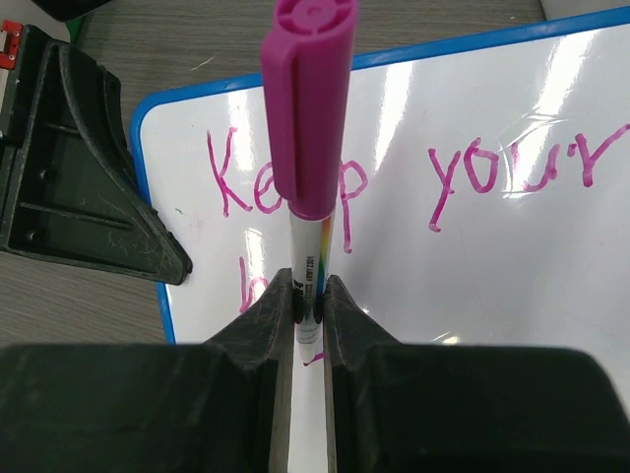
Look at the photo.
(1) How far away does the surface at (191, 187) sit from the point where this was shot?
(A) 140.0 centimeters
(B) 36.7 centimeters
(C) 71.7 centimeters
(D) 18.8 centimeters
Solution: D
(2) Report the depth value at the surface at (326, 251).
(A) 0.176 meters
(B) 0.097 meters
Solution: B
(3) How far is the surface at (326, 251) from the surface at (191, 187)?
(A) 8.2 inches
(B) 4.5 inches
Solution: B
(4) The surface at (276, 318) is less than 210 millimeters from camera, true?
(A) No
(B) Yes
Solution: B
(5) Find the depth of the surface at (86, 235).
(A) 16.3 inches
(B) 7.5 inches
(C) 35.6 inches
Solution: B
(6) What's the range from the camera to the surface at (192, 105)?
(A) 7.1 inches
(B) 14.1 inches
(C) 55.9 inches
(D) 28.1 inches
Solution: A
